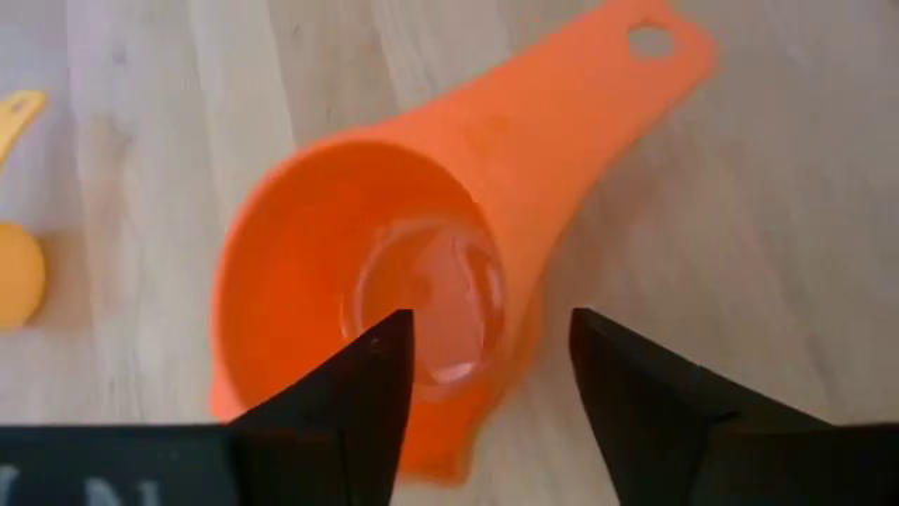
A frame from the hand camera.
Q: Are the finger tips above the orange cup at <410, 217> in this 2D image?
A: no
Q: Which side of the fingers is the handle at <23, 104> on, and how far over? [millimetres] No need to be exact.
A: 228 millimeters to the left
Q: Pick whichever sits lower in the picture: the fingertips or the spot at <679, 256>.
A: the fingertips
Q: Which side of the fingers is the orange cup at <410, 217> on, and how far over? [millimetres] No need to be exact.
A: 24 millimeters to the left
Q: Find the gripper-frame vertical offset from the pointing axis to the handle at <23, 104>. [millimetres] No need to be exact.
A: 50 millimeters up
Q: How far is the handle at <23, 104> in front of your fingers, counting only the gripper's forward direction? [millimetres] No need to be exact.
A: 143 millimeters
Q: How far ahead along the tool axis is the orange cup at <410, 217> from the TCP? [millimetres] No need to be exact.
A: 45 millimeters
